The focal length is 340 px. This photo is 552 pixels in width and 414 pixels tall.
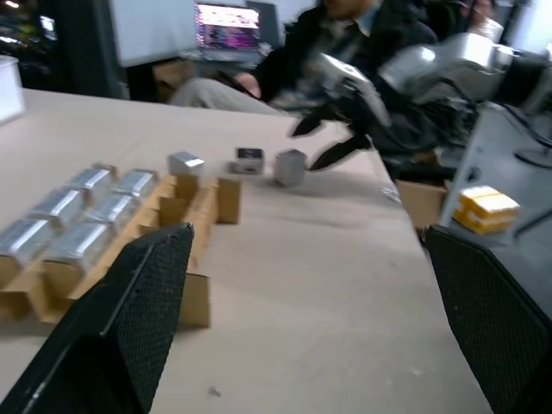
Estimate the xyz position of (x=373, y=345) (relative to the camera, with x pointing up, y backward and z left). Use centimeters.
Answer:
(-9.8, -24.5, -7.1)

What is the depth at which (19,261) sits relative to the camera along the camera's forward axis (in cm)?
23.4

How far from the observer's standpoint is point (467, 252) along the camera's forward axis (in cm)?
8.1

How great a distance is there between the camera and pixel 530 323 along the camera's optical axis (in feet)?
0.200

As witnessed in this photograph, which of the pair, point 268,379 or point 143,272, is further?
point 268,379

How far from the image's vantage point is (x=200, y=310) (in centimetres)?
23.9

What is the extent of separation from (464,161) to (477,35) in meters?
1.122

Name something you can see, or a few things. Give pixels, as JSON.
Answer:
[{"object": "tray", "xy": [199, 226]}]

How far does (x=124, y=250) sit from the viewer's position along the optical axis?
0.076 metres

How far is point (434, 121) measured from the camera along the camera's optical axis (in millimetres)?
852

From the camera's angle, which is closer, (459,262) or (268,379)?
(459,262)

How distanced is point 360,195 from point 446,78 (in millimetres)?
164

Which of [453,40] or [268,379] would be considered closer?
[268,379]

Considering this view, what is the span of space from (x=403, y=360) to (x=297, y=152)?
0.905 ft

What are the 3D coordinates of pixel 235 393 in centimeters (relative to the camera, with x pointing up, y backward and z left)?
(-11.2, -20.7, 2.4)

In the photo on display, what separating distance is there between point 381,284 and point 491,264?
241 millimetres

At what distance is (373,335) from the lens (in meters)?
0.253

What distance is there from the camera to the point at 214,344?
23.5 centimetres
